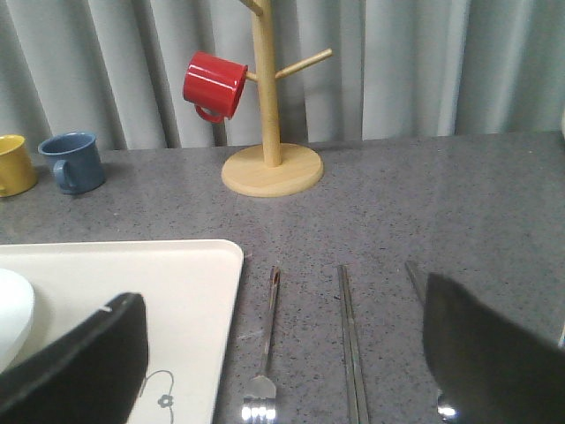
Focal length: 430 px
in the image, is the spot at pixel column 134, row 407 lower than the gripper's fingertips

Yes.

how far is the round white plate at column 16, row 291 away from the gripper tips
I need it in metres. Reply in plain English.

Measured from the fingertips, the round white plate at column 16, row 291 is 0.413 m away.

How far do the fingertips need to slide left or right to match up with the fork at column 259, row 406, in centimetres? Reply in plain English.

Centering the tool tip on the fork at column 259, row 406 calls for a sideways translation of 1.9 cm left.

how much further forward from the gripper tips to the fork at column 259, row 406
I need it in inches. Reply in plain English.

Counting only the direction the gripper points, the fork at column 259, row 406 is ahead of the jaw tips by 6.0 in.

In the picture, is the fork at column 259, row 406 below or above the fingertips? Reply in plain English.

In the picture, the fork at column 259, row 406 is below the fingertips.

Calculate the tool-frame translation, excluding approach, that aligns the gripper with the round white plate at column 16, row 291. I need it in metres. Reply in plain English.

To center the round white plate at column 16, row 291 on the tool axis, the gripper moves 0.264 m left and 0.162 m down.

